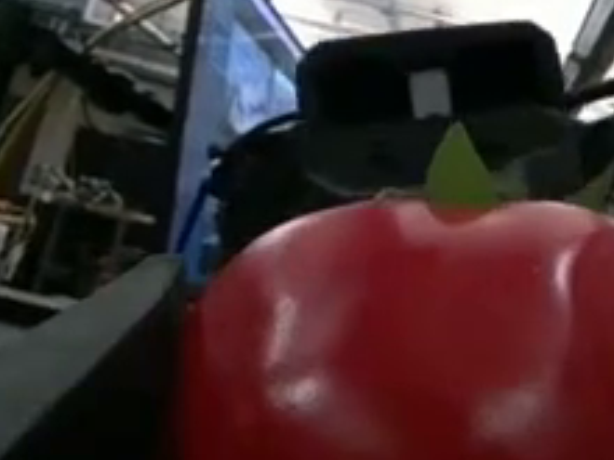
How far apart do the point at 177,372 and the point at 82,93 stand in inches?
45.85

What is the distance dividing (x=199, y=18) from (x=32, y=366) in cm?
96.0

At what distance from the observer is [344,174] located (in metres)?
0.185

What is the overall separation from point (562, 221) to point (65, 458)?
0.168ft

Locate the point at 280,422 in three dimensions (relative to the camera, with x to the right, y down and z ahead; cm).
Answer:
(-0.2, 1.6, 8.1)

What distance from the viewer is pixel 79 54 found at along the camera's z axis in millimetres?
1161

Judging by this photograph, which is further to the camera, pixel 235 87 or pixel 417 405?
pixel 235 87

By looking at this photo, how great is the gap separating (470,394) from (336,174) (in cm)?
11.2

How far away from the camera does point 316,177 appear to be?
18.6 centimetres

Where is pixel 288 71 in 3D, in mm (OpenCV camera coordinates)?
(-23, -218, 1226)

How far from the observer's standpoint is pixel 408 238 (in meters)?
0.088

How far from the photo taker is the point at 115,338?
0.086 metres

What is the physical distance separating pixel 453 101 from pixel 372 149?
0.035 m

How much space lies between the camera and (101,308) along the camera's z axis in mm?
93

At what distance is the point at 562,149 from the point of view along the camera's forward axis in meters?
0.183

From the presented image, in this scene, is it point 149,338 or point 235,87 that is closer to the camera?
point 149,338

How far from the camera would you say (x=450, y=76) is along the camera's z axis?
0.212 meters

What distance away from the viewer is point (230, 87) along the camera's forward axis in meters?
1.075

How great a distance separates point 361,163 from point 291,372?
0.109 meters

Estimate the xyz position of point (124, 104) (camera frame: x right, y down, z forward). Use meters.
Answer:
(-0.250, -0.175, 1.256)
